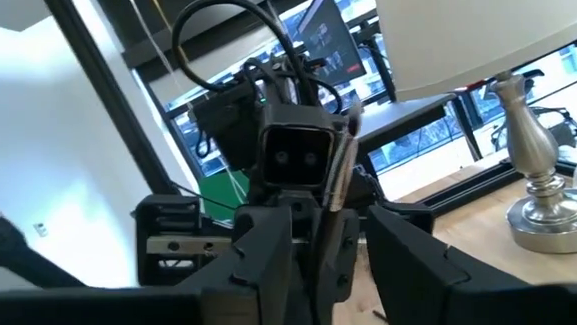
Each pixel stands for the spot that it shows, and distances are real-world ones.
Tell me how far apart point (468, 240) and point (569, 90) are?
11.833ft

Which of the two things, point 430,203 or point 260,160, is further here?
point 430,203

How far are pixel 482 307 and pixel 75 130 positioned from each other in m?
3.829

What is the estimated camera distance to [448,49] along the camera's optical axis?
1.161 feet

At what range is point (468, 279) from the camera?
59mm

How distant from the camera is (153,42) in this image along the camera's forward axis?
351.2cm

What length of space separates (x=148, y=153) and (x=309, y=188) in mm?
542

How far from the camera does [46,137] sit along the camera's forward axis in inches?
117.96

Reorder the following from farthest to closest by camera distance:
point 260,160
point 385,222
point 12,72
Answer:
point 12,72 → point 260,160 → point 385,222

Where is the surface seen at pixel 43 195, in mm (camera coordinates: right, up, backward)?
(-2042, -276, -2778)

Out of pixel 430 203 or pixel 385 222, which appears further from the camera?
pixel 430 203

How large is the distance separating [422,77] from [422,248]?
0.365m

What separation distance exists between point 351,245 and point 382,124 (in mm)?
1000

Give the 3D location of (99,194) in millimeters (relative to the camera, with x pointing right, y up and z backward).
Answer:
(-1800, -306, -3161)

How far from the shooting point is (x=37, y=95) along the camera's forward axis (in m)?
3.084

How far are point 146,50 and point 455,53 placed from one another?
3795 millimetres

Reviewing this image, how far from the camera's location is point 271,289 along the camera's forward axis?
0.228 ft

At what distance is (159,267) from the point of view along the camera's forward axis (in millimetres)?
203

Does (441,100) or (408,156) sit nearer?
(441,100)

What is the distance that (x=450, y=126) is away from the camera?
3.060 metres

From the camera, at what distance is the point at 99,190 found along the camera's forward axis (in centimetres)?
317.4

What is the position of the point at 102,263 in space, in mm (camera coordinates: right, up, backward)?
(-1648, -899, -2936)

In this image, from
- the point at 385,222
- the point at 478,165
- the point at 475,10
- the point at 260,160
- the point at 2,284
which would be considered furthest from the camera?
the point at 2,284
